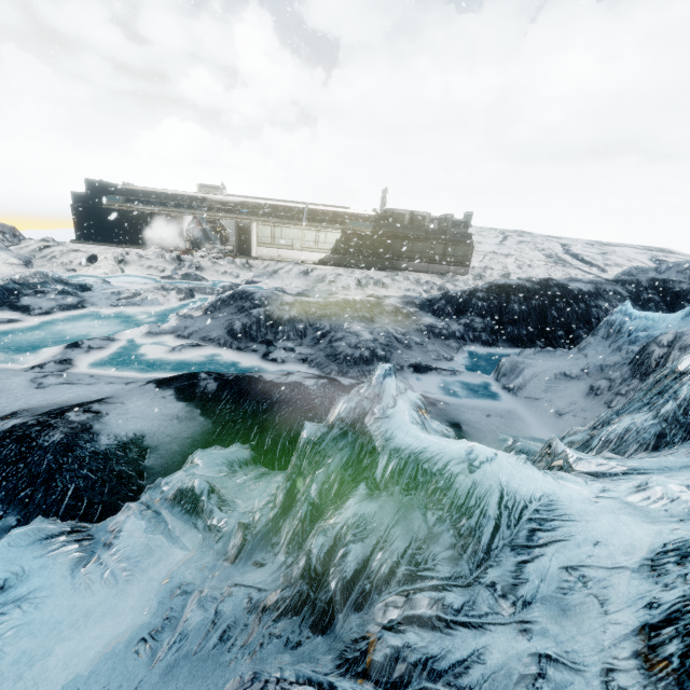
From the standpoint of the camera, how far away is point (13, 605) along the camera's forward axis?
3477mm

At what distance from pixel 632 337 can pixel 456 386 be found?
539 cm

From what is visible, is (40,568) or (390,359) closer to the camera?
(40,568)

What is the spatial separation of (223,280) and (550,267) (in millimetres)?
33508

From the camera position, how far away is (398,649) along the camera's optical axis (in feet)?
5.54

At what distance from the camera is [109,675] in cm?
268

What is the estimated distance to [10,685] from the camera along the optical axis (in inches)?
110

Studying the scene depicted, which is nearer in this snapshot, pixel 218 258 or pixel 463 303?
pixel 463 303

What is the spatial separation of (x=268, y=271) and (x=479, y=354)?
1662 centimetres

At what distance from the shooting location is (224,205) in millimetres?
29266

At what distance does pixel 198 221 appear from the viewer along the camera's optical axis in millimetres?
36969

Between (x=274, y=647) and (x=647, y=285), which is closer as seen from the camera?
(x=274, y=647)

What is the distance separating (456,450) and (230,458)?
4.70 metres

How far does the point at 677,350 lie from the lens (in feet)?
27.7

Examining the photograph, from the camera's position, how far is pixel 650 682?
119cm

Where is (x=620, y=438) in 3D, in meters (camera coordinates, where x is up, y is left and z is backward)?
(-0.91, -2.70, -3.38)

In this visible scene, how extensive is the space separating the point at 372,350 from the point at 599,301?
1479 centimetres

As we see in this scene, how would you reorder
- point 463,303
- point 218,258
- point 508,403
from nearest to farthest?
point 508,403 < point 463,303 < point 218,258

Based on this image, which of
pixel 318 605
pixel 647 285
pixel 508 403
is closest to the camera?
pixel 318 605

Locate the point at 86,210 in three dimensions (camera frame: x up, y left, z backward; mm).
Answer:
(10535, 20266, -27078)

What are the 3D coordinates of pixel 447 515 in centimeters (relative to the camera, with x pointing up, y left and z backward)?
(-104, -62, -209)

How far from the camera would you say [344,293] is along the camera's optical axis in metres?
23.2

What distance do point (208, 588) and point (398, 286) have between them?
23856 millimetres
